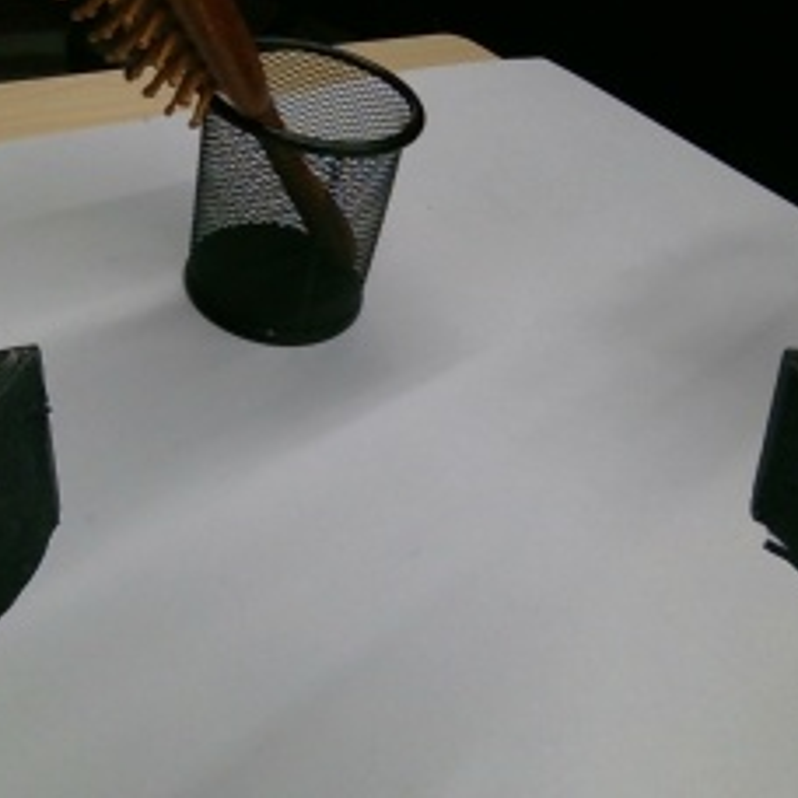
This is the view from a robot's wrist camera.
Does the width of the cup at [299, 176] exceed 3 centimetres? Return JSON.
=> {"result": true}
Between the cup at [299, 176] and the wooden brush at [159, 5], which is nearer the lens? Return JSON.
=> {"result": "wooden brush"}
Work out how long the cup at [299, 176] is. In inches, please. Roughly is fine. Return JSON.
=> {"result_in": 5}
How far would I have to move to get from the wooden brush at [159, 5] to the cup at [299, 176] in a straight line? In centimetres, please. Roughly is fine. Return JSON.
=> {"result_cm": 8}
